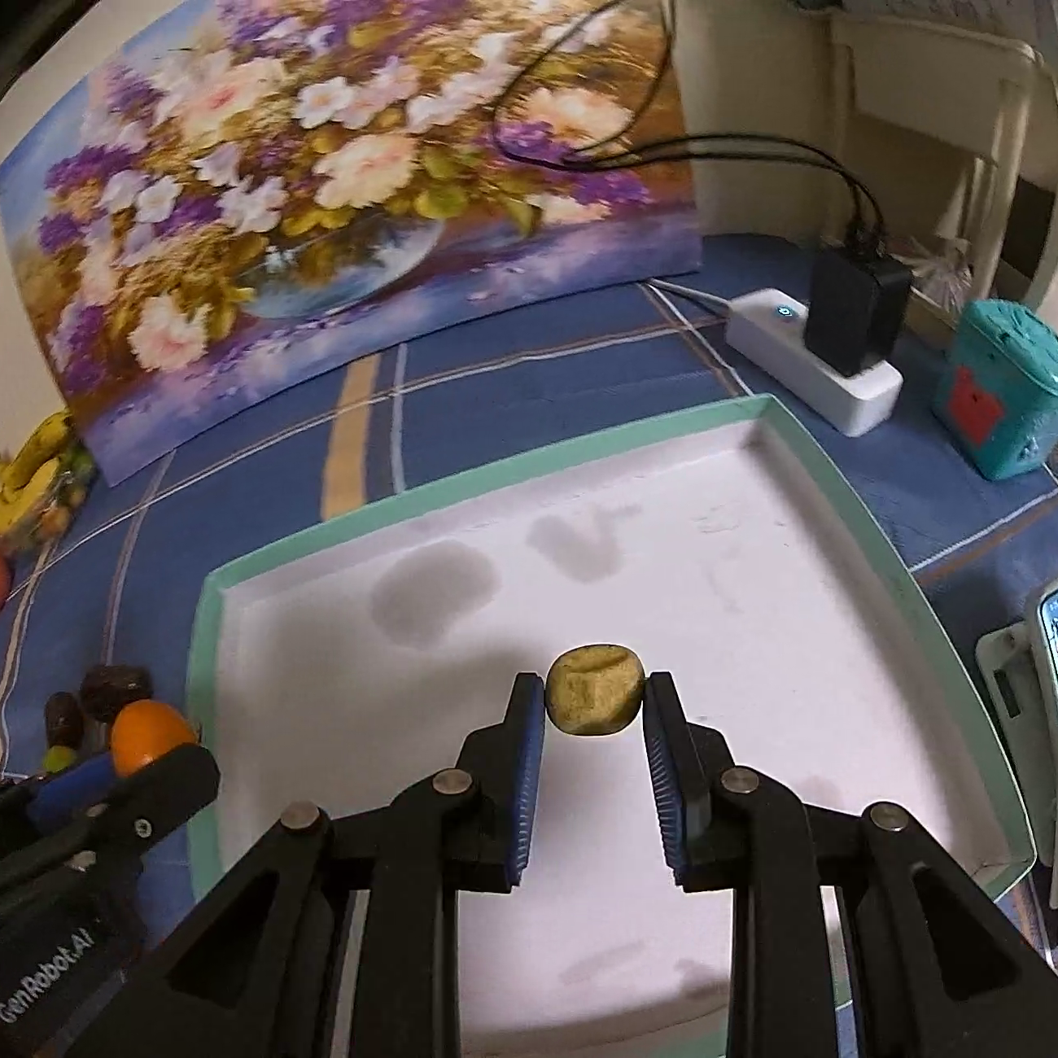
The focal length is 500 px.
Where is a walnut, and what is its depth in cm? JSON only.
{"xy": [595, 690], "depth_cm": 11.4}
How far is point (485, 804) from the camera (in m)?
0.073
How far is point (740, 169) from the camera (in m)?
0.358
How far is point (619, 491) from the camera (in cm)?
22.5
